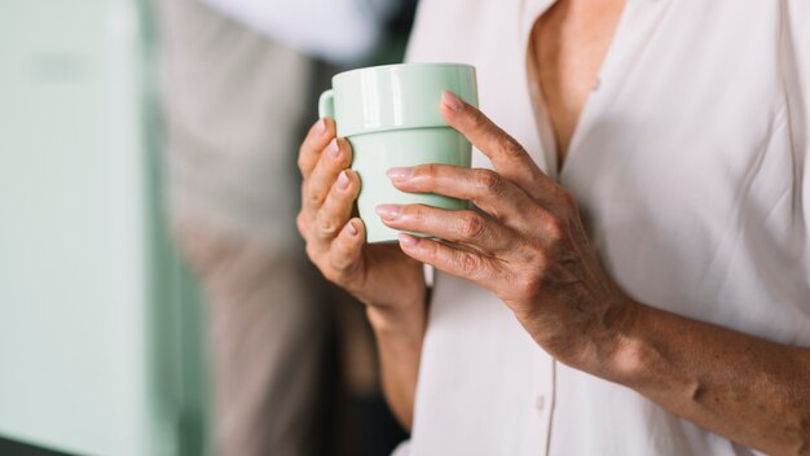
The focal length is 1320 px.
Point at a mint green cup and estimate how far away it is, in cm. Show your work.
Pixel: (397, 130)
Endpoints: (377, 241), (410, 64)
Size in the image = √((410 − 377)² + (241 − 64)²) = 180 px
True size ≈ 9.8 cm
Distance = focal length × true size / size in the image = 1320 × 9.8 / 180 = 71.9 cm
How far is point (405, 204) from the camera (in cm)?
72.2
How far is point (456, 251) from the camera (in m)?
0.710
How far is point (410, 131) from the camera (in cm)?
71.2
